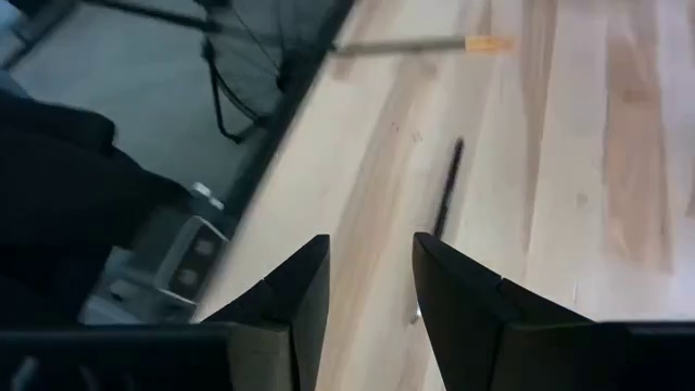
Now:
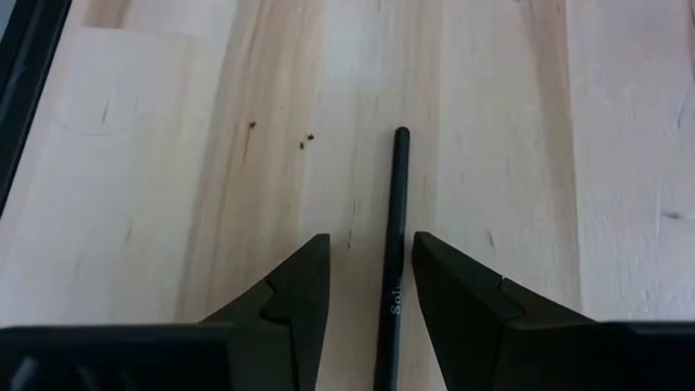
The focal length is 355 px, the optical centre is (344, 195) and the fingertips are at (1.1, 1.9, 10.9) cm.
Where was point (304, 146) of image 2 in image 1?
[416, 140]
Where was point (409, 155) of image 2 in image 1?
[463, 152]
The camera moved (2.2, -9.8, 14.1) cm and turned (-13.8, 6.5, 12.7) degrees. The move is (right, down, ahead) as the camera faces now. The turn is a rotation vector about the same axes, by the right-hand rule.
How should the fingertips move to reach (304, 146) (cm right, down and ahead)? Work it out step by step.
Match in image 1: (416, 140)
Lens distortion: small
With the camera's turn undone = (416, 140) rotated by (13.8, -6.5, -12.7) degrees = (354, 38)
Disparity in y = 38 - 146 = -108 px
Pixels from centre = 38 - 195 = -157 px
Depth = (focal length · move down - pixels from centre · move ahead) / disparity = (355 · (-9.8) - (-157) · 14.1) / (-108) = (-3479 - (-2213.7)) / (-108) = -1265.3 / (-108) = 11.7 cm
Right of the camera = (x - centre x) · depth / focal length = (304 - 344) · 11.7 / 355 = -1.3 cm
Down from the camera = (y - centre y) · depth / focal length = (146 - 195) · 11.7 / 355 = -1.6 cm
From the fingertips = (right, down, depth) - fingertips = (-1.3, -1.6, 11.7) - (1.1, 1.9, 10.9) = (-2.4, -3.5, 0.8) cm
Between the fingers? no
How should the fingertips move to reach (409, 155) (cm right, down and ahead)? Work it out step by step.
Match in image 1: (463, 152)
Lens distortion: small
With the camera's turn undone = (463, 152) rotated by (13.8, -6.5, -12.7) degrees = (404, 42)
Disparity in y = 42 - 155 = -113 px
Pixels from centre = 42 - 195 = -153 px
Depth = (focal length · move down - pixels from centre · move ahead) / disparity = (355 · (-9.8) - (-153) · 14.1) / (-113) = (-3479 - (-2157.3)) / (-113) = -1321.7 / (-113) = 11.7 cm
Right of the camera = (x - centre x) · depth / focal length = (409 - 344) · 11.7 / 355 = 2.1 cm
Down from the camera = (y - centre y) · depth / focal length = (155 - 195) · 11.7 / 355 = -1.3 cm
From the fingertips = (right, down, depth) - fingertips = (2.1, -1.3, 11.7) - (1.1, 1.9, 10.9) = (1.0, -3.2, 0.8) cm
Between the fingers? no
